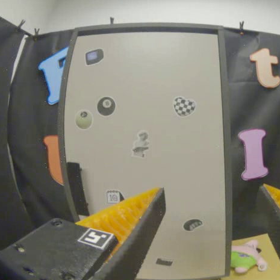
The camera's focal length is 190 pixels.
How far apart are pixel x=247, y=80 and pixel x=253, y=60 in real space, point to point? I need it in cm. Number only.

15.9

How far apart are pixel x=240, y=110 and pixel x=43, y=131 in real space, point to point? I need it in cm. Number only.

114.4

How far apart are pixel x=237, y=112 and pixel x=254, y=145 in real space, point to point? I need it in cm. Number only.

22.5

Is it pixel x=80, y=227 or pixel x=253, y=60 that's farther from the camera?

pixel x=253, y=60

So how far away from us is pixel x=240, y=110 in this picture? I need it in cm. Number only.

92.8

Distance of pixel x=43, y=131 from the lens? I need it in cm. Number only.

105.6

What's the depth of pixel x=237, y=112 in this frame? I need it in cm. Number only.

93.4

